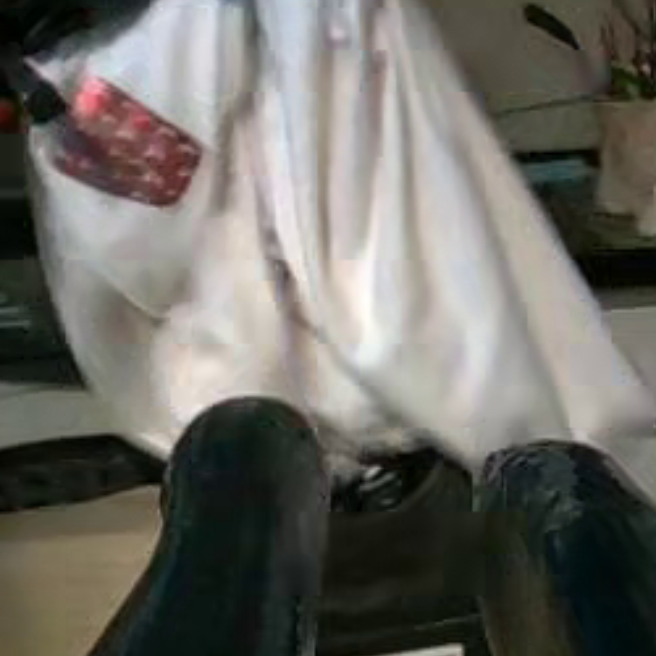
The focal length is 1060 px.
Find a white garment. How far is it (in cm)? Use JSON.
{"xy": [263, 203], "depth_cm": 37.4}
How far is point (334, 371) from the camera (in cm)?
38.8
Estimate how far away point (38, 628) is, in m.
0.423
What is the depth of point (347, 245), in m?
0.368
